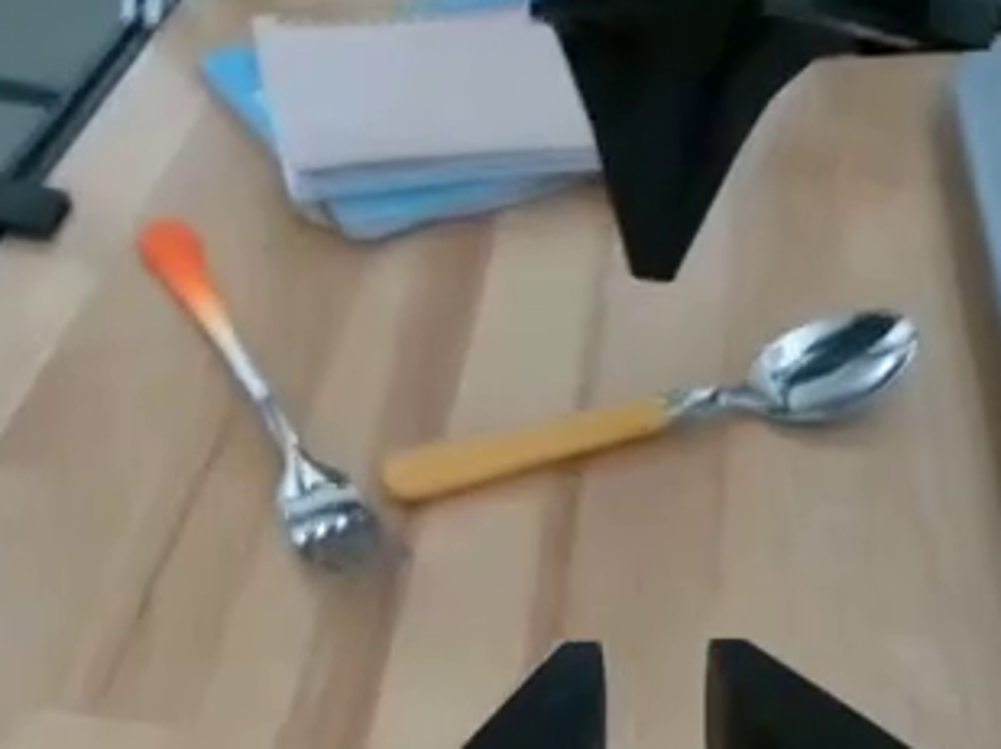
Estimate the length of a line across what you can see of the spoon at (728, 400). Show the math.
Physical size ≈ 17.7 cm
Opposite edges: (407, 502), (914, 342)
Size in pixels = sqrt((914 - 407)^2 + (502 - 342)^2) = 532 px
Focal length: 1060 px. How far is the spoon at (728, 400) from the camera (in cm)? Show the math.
Depth = focal length * physical size / size in pixels = 1060 * 17.7 / 532 = 35.3 cm
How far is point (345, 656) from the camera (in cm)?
28.7
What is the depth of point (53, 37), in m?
1.990
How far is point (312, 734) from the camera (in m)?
0.272
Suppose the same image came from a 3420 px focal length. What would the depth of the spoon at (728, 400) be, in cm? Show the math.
Depth = focal length * physical size / size in pixels = 3420 * 17.7 / 532 = 113.8 cm
